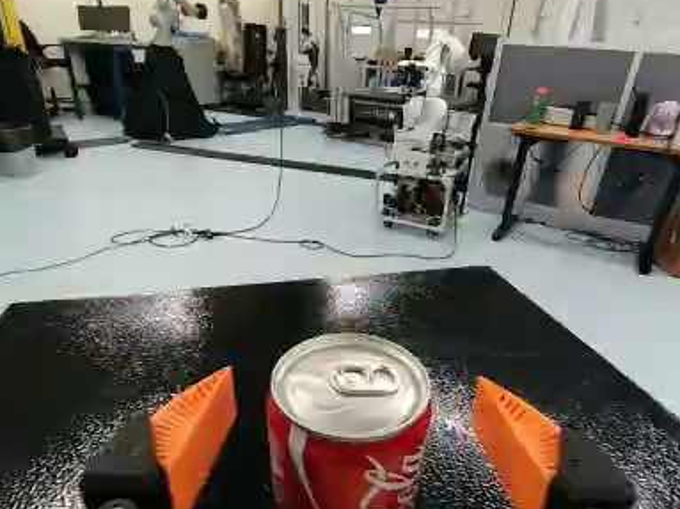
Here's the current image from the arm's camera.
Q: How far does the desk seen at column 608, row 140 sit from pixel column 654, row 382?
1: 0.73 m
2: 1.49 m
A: 2
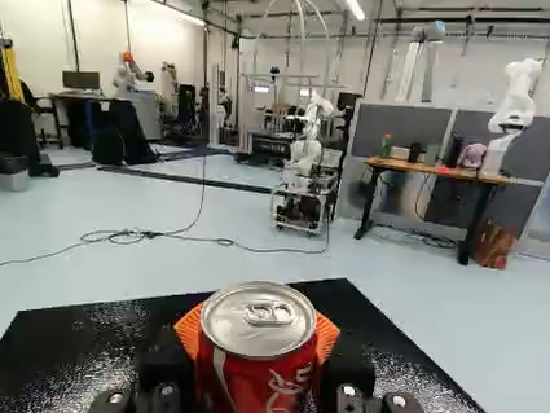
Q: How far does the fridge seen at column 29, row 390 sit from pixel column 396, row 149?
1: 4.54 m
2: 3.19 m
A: 2
